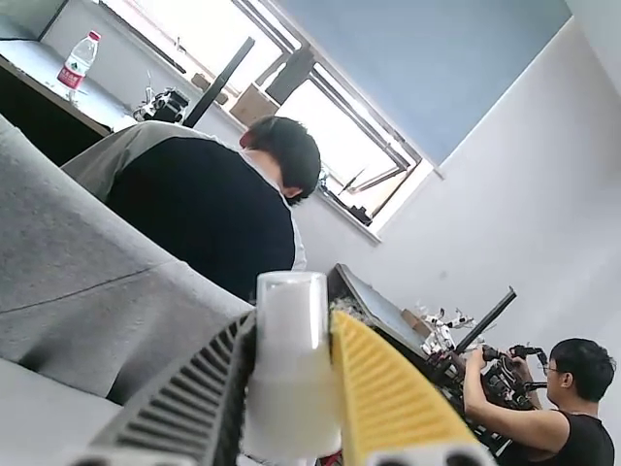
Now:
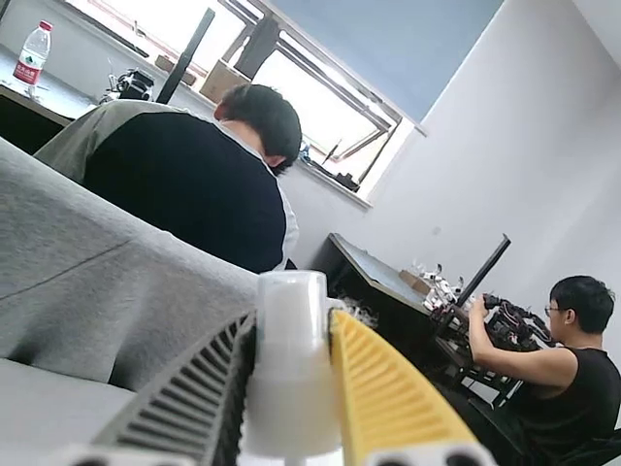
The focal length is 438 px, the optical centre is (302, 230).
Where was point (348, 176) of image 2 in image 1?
[362, 209]
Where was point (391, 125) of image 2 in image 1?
[410, 165]
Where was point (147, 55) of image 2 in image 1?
[185, 72]
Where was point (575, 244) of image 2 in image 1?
[582, 306]
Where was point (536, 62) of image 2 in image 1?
[561, 122]
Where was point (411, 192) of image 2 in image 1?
[423, 233]
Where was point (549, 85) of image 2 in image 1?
[572, 146]
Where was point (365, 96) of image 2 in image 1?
[388, 134]
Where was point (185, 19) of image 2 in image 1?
[225, 41]
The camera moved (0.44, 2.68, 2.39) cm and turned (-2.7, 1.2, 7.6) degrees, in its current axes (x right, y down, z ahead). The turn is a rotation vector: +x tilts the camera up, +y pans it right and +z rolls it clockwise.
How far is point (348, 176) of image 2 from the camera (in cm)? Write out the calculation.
Match in image 1: (362, 209)
Lens distortion: small
Corrected for the turn = (362, 209) rotated by (2.7, -1.2, -7.6) degrees = (348, 181)
Disparity in y = 181 - 176 = 5 px, too small to triangulate
Depth by eye: about 259.4 cm
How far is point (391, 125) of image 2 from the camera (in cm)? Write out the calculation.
Match in image 1: (410, 165)
Lens distortion: small
Corrected for the turn = (410, 165) rotated by (2.7, -1.2, -7.6) degrees = (390, 131)
Disparity in y = 131 - 125 = 6 px, too small to triangulate
Depth by eye: about 252.4 cm
